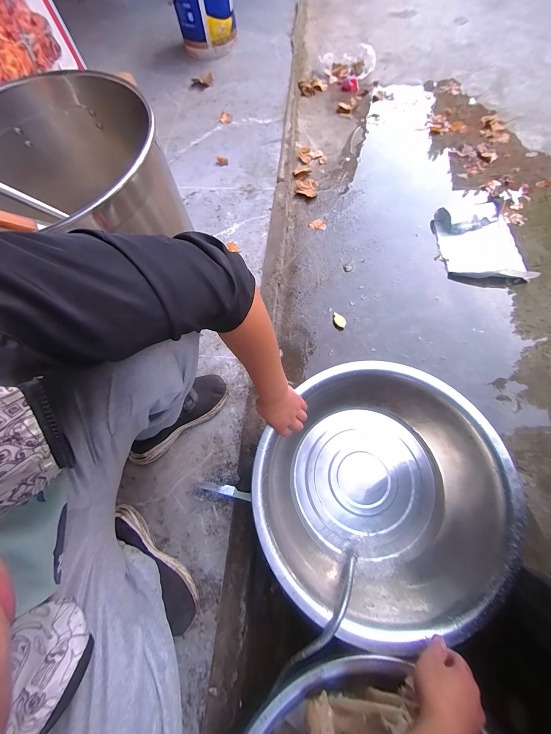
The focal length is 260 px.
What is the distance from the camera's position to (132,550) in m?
0.470

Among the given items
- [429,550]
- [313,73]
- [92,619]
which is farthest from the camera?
[313,73]

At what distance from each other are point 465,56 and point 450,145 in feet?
2.373

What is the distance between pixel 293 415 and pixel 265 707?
1.545ft

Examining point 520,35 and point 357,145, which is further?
point 520,35

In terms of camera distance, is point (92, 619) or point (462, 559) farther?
point (462, 559)

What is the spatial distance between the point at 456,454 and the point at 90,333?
2.398 ft

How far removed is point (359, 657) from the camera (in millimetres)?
444

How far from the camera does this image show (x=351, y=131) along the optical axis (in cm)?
115.8

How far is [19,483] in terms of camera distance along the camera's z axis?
168mm

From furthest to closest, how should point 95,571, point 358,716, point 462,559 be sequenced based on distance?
point 462,559 → point 358,716 → point 95,571

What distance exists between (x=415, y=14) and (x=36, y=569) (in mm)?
2767

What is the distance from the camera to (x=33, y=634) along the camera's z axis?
208 millimetres

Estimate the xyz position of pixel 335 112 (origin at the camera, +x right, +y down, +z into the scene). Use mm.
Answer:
(278, -1184, 1220)

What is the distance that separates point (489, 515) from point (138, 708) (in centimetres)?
62.8

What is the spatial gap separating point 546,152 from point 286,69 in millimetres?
1176

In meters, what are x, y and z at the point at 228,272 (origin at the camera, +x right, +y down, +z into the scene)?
(-0.047, -0.095, 0.263)

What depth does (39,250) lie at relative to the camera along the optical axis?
0.555 ft

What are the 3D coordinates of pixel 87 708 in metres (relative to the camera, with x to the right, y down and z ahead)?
(-0.157, 0.286, 0.220)

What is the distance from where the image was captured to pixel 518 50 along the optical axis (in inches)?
51.04

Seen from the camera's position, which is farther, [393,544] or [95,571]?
[393,544]

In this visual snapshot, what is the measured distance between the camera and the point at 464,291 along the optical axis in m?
0.859

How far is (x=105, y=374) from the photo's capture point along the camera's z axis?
0.267 metres
